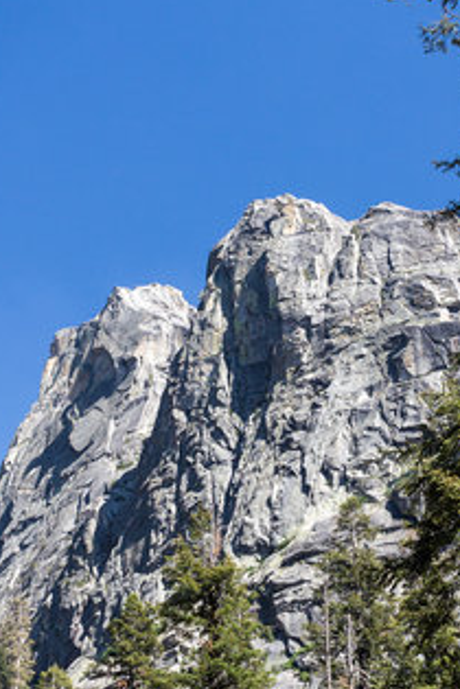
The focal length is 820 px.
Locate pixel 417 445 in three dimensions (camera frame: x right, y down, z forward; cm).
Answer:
(235, 128, 1018)

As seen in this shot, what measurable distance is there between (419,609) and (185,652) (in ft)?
34.9

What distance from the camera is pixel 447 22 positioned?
12.0 meters

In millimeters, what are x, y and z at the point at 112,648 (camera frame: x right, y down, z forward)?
(-3321, 8625, 22359)

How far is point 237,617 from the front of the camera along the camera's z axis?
61.6 feet

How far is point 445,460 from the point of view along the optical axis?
368 inches

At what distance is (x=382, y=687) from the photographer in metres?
10.3

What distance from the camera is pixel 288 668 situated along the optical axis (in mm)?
64904

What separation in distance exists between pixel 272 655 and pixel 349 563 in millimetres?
42461

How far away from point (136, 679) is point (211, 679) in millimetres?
5267

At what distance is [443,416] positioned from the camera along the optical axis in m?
10.0

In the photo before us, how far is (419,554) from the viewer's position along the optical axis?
957cm

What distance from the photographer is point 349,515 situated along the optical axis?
33.9 metres

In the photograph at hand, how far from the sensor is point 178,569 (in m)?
19.4

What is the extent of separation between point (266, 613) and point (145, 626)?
55.2 m

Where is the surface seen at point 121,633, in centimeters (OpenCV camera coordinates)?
(-314, 839, 2294)
